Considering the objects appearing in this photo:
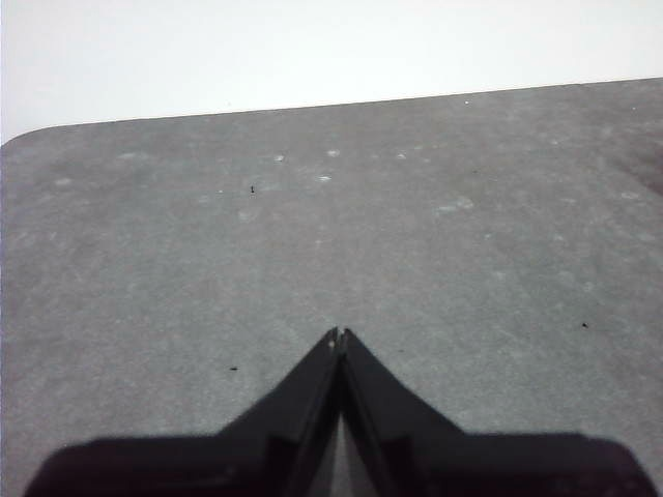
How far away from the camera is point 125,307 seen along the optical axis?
1.082 feet

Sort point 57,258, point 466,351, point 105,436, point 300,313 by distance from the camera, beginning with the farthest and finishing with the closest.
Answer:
point 57,258
point 300,313
point 466,351
point 105,436

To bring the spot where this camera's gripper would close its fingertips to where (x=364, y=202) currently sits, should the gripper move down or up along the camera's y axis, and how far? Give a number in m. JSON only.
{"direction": "up", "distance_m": 0.071}

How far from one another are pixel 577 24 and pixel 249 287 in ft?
2.078

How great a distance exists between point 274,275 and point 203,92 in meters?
0.422

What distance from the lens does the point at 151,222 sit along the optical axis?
0.429 metres

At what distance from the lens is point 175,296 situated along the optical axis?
0.337 m

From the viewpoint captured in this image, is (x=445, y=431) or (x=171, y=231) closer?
(x=445, y=431)

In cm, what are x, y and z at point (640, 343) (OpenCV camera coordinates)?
(17.9, 5.6, 28.0)

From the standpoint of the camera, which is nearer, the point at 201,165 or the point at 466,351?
the point at 466,351

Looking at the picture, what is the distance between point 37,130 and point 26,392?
0.523m

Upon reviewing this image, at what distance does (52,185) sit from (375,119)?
0.397m

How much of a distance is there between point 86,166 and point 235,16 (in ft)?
0.891

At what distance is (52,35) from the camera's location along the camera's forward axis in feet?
1.984

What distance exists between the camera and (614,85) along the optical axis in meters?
0.719

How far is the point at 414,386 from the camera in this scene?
0.260 meters

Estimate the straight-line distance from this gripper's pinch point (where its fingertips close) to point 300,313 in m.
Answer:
0.185

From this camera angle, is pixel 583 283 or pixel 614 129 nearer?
pixel 583 283

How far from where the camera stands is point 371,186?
472mm

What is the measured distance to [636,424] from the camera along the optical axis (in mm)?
235

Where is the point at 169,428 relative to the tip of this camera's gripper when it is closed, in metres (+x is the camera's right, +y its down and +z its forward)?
(-0.088, 0.066, 0.113)

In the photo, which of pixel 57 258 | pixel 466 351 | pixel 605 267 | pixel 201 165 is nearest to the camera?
pixel 466 351

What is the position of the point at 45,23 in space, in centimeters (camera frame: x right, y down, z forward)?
(-37.3, -28.7, 59.6)

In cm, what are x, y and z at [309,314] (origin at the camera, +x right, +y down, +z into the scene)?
(-2.0, 4.4, 31.4)

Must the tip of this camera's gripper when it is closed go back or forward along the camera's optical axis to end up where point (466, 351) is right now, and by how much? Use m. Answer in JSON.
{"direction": "forward", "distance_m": 0.148}

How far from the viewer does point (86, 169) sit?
54.0 cm

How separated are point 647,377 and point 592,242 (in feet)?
0.456
